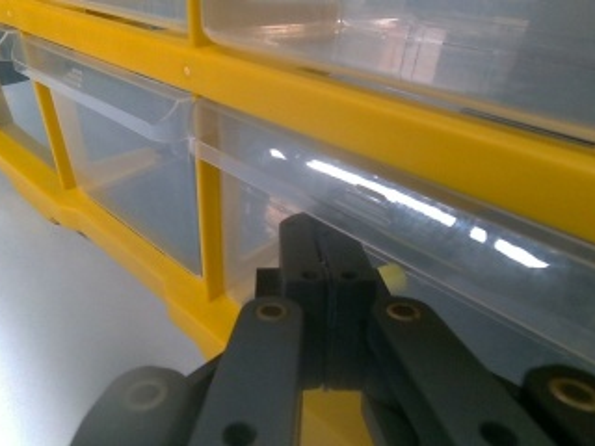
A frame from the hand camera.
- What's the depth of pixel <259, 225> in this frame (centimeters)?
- 13.0 cm
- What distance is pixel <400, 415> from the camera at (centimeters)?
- 6.5 cm
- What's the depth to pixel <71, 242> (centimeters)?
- 21.6 cm
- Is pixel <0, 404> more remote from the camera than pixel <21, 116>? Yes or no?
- no
